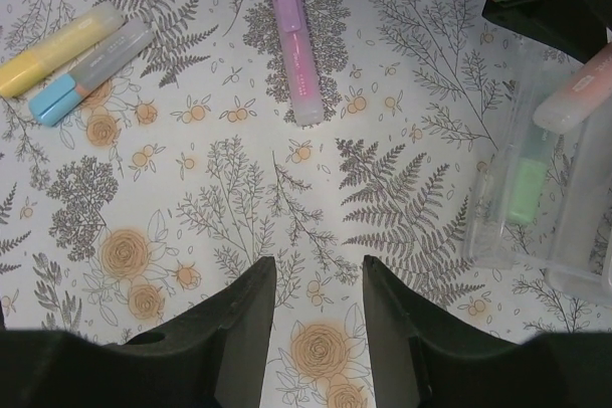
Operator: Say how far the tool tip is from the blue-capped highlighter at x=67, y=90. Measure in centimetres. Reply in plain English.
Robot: Distance from the fingertips to the blue-capped highlighter at x=67, y=90: 28.7 centimeters.
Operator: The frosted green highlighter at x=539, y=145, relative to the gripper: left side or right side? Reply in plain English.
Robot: To center on the frosted green highlighter at x=539, y=145, the arm must translate right.
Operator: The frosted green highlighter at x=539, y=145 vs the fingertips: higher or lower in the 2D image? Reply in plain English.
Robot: The frosted green highlighter at x=539, y=145 is higher in the 2D image.
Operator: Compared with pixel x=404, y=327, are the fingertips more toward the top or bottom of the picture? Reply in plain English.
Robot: The fingertips are closer to the top edge than pixel x=404, y=327.
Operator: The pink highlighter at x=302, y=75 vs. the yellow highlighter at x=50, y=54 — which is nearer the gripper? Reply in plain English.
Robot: Comparing the pink highlighter at x=302, y=75 with the yellow highlighter at x=50, y=54, the fingertips are nearer to the pink highlighter.
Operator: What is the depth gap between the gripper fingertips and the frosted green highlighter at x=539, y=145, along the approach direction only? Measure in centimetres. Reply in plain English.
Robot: The approach depth from the fingertips to the frosted green highlighter at x=539, y=145 is about 15.8 centimeters.
